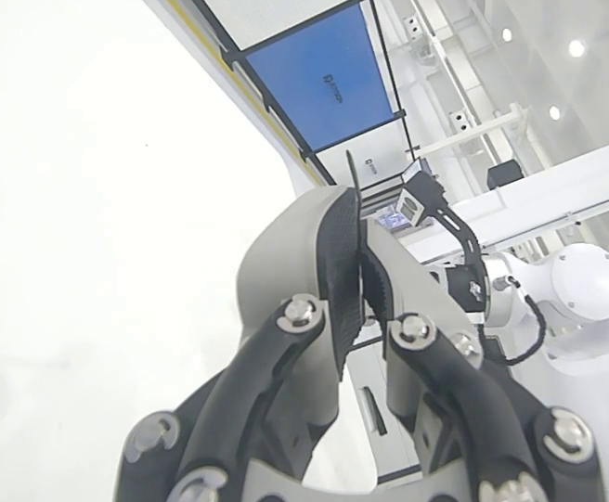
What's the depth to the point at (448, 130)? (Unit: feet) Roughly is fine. The point at (448, 130) appears at a camera distance of 14 feet.
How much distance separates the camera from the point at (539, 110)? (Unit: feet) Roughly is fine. The camera sees the point at (539, 110) at a depth of 13 feet.
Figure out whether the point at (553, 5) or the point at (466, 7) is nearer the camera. Of the point at (466, 7) and the point at (553, 5), nearest the camera position is the point at (553, 5).
